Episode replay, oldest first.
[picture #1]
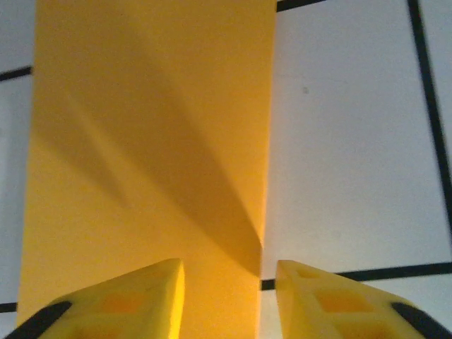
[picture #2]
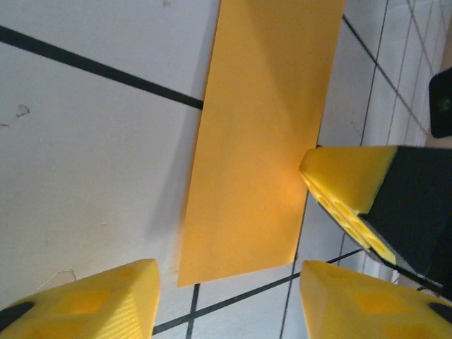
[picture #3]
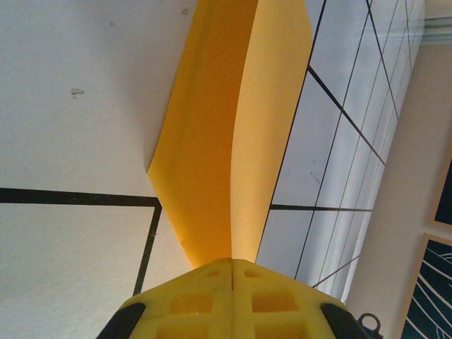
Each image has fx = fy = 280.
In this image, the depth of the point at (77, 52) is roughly 0.08 m.
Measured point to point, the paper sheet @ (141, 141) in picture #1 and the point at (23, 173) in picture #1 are 0.06 m apart.
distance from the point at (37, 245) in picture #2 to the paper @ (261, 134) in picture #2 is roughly 0.11 m
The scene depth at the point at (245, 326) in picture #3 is 0.06 m.
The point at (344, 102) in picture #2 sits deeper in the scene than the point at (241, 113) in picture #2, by 0.09 m.
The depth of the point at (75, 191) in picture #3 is 0.09 m.
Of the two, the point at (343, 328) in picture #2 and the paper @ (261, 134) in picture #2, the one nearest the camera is the point at (343, 328) in picture #2.
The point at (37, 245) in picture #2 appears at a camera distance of 0.08 m.
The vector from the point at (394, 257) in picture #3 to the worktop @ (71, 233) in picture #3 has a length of 0.70 m.
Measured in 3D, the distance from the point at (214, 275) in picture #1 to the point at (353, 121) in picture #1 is 0.07 m.
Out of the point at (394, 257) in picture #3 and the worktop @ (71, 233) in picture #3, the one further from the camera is the point at (394, 257) in picture #3.
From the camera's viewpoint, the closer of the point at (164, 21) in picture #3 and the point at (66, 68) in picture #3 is the point at (66, 68) in picture #3.
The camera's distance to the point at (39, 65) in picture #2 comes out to 0.08 m.
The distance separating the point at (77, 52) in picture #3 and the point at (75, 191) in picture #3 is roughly 0.04 m.
